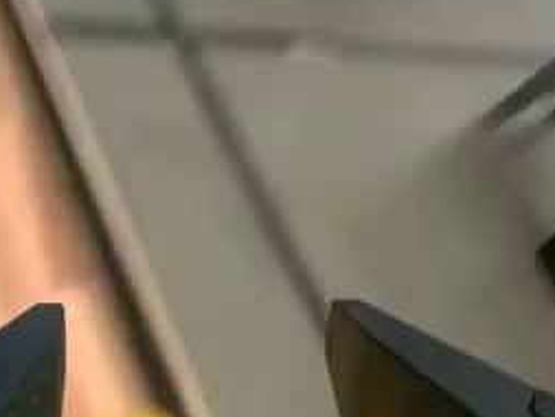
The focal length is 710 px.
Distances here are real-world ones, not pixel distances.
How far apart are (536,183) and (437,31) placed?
2.602 ft

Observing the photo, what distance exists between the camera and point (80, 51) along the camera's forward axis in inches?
76.81

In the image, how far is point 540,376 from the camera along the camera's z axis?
2409 mm

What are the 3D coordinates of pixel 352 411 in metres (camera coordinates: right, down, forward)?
(0.011, 0.030, 0.111)

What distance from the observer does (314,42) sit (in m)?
2.727

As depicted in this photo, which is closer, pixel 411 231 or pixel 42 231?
pixel 42 231

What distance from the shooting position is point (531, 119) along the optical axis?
339.8cm

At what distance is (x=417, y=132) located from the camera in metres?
2.800

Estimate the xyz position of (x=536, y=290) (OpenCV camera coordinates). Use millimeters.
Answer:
(872, 285, 2669)

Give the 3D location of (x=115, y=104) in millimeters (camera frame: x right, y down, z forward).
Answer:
(-445, -285, 1925)

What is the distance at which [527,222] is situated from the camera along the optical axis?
113.48 inches

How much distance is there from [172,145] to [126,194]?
0.834ft

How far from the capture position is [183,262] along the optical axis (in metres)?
1.778

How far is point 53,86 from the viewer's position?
0.660 metres

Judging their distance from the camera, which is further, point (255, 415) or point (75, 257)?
point (255, 415)

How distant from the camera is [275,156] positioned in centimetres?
222.2

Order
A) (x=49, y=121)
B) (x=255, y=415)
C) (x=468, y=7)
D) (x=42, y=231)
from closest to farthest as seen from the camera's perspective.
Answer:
(x=42, y=231), (x=49, y=121), (x=255, y=415), (x=468, y=7)

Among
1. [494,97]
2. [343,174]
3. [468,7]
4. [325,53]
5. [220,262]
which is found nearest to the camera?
[220,262]

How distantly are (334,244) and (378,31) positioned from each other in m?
1.229

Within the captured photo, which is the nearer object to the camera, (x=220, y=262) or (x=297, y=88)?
(x=220, y=262)

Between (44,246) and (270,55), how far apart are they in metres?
2.005

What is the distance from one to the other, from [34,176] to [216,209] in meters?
1.339

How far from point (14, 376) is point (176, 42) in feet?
7.353
